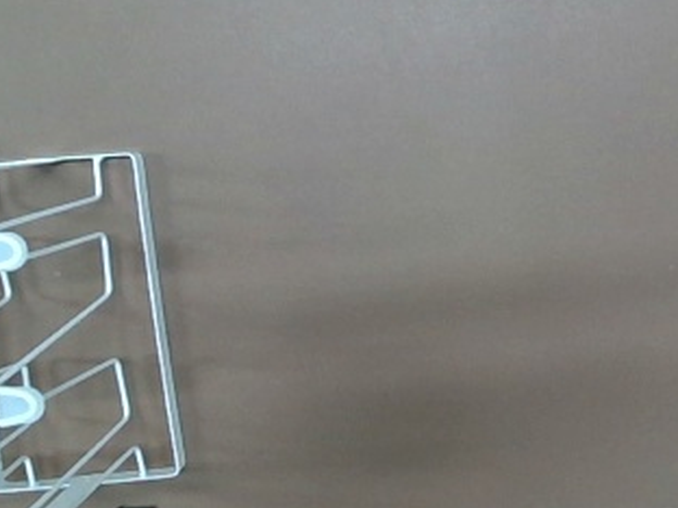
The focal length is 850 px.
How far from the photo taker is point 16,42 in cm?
58.5

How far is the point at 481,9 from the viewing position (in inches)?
21.10

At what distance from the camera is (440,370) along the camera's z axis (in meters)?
0.586

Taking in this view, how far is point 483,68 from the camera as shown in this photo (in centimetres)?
54.3

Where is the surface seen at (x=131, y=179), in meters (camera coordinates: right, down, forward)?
(-0.137, -0.051, 0.590)

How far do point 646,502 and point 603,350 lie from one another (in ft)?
0.385

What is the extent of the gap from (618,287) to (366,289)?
0.565 ft

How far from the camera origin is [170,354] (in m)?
0.610

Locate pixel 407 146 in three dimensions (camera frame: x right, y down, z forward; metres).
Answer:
(0.047, -0.072, 0.560)

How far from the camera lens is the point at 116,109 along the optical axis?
0.584 metres

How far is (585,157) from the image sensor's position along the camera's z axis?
0.544m

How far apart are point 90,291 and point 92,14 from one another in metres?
0.187

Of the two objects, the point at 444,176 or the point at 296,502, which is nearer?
the point at 444,176

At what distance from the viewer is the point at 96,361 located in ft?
2.030

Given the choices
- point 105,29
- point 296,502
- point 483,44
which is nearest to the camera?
point 483,44

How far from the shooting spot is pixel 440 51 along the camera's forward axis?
1.788ft

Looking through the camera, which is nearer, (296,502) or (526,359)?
(526,359)

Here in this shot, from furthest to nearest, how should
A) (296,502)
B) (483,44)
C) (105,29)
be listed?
(296,502)
(105,29)
(483,44)

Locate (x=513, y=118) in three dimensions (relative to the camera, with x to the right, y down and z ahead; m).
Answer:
(0.116, -0.090, 0.546)

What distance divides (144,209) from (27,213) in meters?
0.081

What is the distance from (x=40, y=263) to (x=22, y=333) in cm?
5.2

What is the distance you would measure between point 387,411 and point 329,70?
238 millimetres

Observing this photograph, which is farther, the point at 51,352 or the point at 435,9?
the point at 51,352
